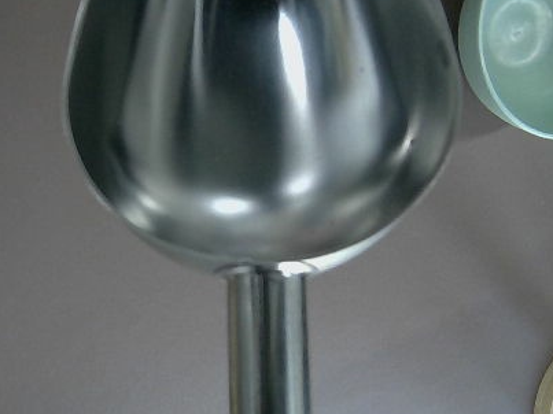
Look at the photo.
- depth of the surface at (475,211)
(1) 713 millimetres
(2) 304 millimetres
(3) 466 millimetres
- 3
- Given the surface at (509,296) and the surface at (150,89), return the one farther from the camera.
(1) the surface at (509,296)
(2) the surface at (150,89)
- 1
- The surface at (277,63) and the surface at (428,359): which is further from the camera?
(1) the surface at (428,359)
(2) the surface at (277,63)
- 1
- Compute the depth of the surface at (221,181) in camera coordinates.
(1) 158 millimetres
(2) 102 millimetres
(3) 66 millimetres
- 2
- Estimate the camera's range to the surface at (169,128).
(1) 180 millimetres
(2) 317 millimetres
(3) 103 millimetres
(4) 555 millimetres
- 3
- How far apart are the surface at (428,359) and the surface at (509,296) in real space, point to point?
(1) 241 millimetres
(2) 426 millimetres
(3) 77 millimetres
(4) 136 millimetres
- 3
